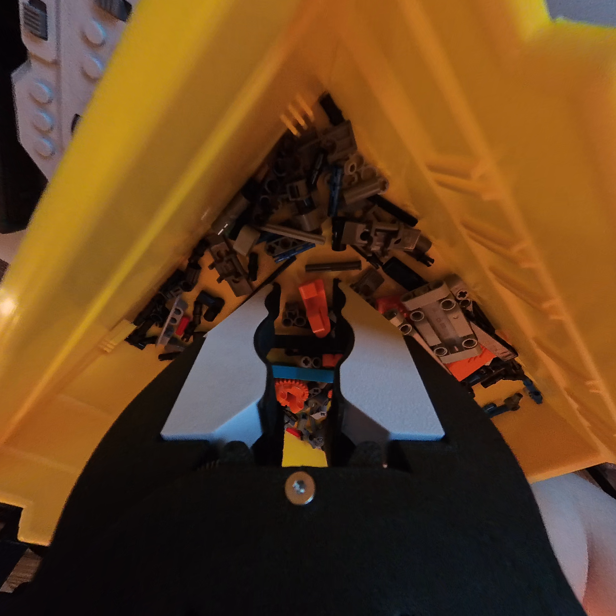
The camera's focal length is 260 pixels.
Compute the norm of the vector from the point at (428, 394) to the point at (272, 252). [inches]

About 3.8 inches.

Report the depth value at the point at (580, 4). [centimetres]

About 9.3 centimetres.

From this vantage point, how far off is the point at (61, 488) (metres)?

About 0.120 metres.

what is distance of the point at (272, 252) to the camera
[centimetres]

About 13.4 centimetres.

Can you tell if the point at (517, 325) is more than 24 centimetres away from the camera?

No.

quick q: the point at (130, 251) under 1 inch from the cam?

No.

